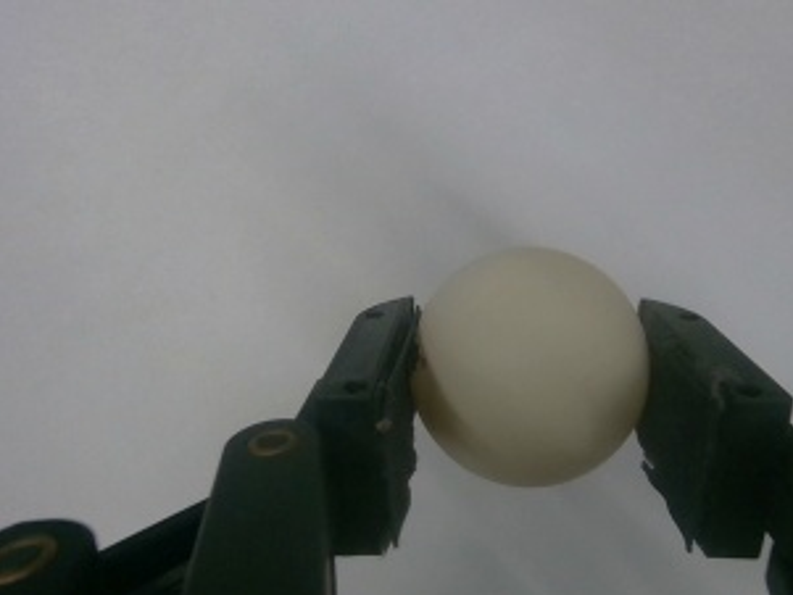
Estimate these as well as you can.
grip width for the cream ping-pong ball: 37 mm
